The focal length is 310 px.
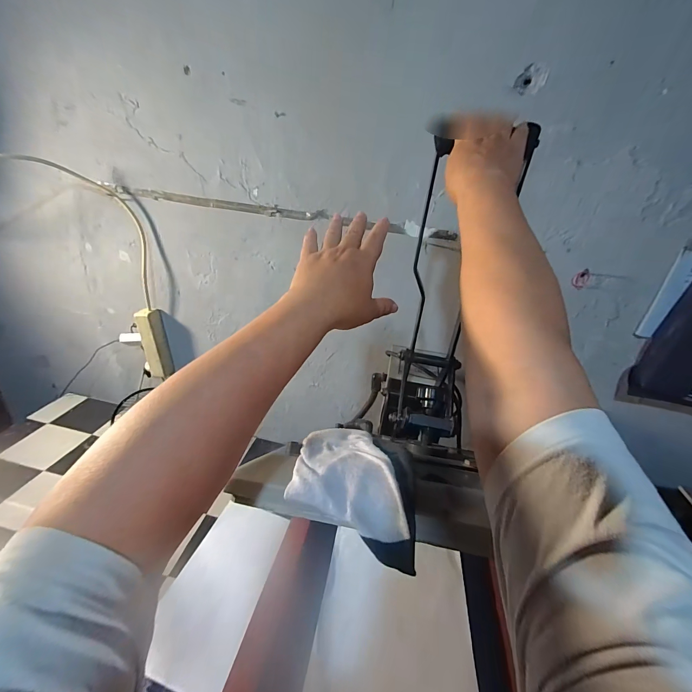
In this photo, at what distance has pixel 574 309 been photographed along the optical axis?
716 millimetres

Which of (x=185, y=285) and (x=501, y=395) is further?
(x=185, y=285)

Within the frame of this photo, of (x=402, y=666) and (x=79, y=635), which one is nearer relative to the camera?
(x=79, y=635)

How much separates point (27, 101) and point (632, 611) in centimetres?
126.9

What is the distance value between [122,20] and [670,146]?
3.591 feet

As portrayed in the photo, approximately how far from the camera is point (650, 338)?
0.696m

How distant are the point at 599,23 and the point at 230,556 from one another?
1.165 m

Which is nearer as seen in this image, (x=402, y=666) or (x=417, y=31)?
(x=402, y=666)

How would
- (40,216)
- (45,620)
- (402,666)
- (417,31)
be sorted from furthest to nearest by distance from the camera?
(40,216) → (417,31) → (402,666) → (45,620)

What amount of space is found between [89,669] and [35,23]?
1120mm

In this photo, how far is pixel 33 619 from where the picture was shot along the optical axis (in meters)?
0.132

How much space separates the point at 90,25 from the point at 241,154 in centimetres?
38.2

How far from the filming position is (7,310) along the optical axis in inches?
40.90

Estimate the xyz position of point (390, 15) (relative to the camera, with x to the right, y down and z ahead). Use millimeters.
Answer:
(81, -603, 567)

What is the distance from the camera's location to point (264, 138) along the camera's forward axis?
681 millimetres

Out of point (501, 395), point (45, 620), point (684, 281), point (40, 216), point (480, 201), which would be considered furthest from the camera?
point (40, 216)

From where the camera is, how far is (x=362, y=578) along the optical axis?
0.466 metres

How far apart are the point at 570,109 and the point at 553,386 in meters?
0.633

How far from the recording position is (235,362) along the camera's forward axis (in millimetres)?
213

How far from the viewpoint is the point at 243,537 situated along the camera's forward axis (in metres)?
0.685

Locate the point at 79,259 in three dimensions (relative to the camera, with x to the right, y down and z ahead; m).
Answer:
(-0.768, -0.251, 0.909)

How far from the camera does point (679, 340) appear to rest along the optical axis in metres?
0.652

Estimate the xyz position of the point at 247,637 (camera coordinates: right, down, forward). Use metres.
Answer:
(-0.132, 0.390, 0.425)
